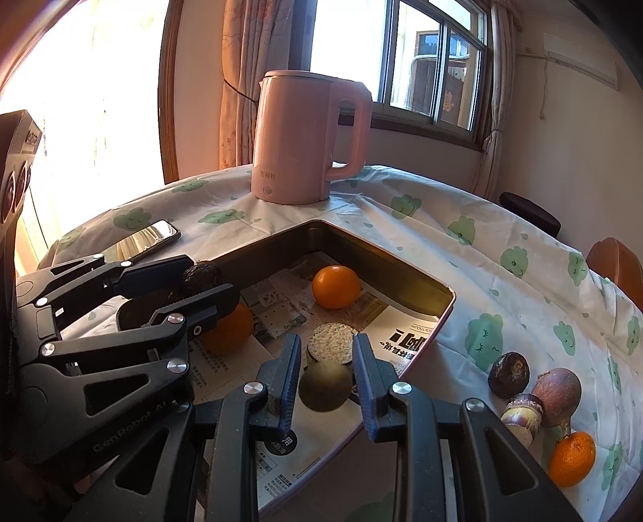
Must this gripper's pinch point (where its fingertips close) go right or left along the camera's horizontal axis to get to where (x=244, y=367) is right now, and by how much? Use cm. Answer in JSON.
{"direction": "left", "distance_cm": 5.5}

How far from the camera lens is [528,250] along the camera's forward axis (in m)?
0.264

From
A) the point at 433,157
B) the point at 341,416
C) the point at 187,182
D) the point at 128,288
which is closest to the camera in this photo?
the point at 128,288

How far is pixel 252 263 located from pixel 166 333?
129 millimetres

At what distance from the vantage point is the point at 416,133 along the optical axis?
1.286 m

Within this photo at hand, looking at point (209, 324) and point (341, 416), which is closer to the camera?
point (209, 324)

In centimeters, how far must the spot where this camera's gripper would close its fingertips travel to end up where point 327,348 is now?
1.1

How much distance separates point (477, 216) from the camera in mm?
310

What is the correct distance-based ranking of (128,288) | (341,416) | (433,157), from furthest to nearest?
(433,157) > (341,416) > (128,288)

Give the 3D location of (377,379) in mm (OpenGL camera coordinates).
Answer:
(19, -37, -83)

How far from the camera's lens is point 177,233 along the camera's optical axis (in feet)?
0.891

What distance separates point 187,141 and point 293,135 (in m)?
0.757

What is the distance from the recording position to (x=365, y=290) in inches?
8.88

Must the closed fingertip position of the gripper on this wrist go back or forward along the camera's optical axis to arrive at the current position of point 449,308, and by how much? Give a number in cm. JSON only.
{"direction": "forward", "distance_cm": 2.0}

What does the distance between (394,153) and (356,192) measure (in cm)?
114.5

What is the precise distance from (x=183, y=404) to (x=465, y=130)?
7.535ft

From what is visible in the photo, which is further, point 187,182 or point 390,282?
point 187,182

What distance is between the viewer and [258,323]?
0.185 metres

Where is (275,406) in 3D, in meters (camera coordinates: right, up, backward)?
(-0.016, -0.042, -0.072)

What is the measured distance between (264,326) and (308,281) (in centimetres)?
6.5

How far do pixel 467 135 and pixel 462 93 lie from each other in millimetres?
387

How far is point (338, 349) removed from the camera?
13.8 cm

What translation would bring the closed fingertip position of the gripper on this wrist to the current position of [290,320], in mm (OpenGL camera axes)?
(-27, 2, -63)

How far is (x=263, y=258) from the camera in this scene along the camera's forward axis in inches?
8.28

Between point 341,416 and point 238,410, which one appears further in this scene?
point 341,416

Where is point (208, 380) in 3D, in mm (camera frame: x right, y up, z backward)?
(-77, -69, -142)

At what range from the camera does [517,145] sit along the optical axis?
1.511m
